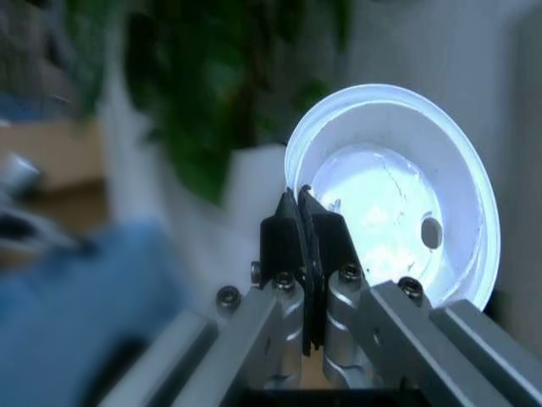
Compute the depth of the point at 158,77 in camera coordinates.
Approx. 510 mm.
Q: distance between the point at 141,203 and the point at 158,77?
Approx. 475 mm.
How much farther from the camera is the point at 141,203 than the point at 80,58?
Approx. 437 mm.
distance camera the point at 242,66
Approx. 490 mm.
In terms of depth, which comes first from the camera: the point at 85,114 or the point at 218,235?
The point at 85,114.
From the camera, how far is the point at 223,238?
Approx. 631 mm.
